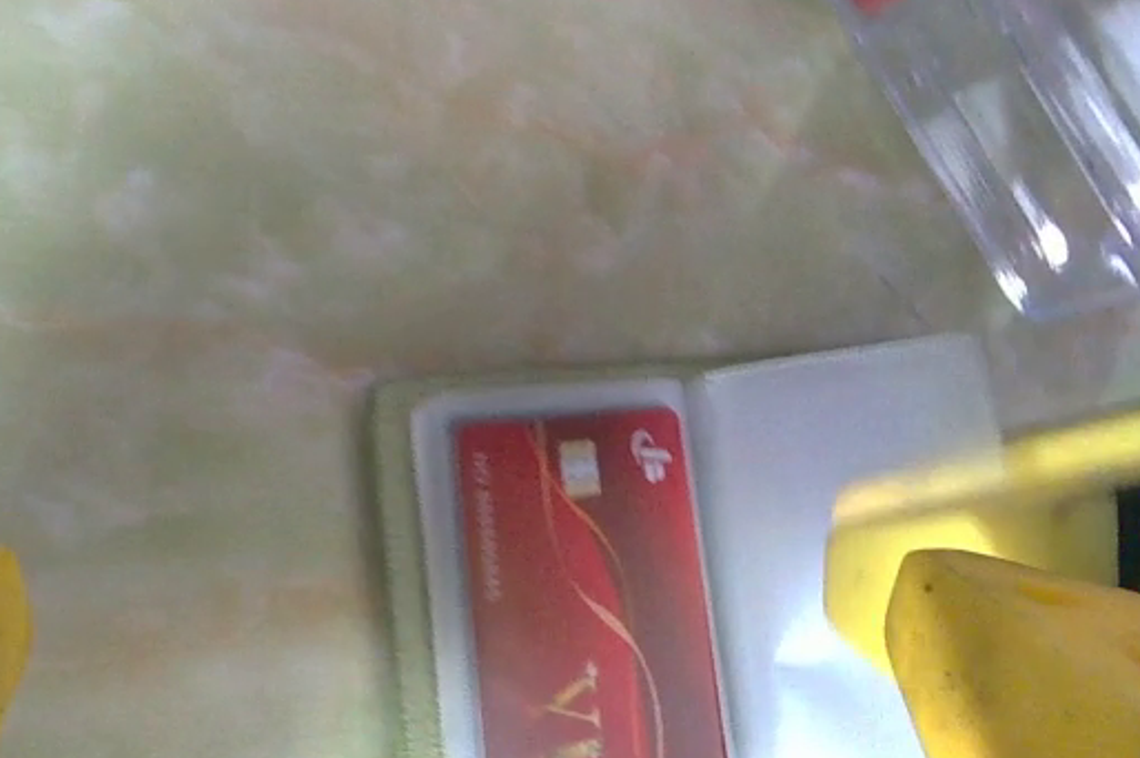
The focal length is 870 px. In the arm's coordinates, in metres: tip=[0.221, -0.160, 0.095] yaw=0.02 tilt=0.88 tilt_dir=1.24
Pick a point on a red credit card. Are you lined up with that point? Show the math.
Red credit card: pixel (595, 666)
Spot straight below the gripper: (292, 533)
Error right in the picture ~ 0.058 m
Error up in the picture ~ -0.024 m
Picture right, in the arm's axes = (cos(yaw), sin(yaw)) = (cos(0.02), sin(0.02)) = (1.000, 0.020)
Picture up, in the arm's axes = (-sin(yaw), cos(yaw)) = (-0.020, 1.000)
Move = error right * picture right + error up * picture up = 0.058 * (1.000, 0.020) + (-0.024) * (-0.020, 1.000) = (0.058, -0.023) m
Goal = tip + move = (0.221, -0.160) + (0.058, -0.023) = (0.279, -0.183) m
Length of the move = sqrt(0.058**2 + (-0.023)**2) = 0.062 m
Lined up (within 0.02 m)? 0.062 >= 0.02, so no
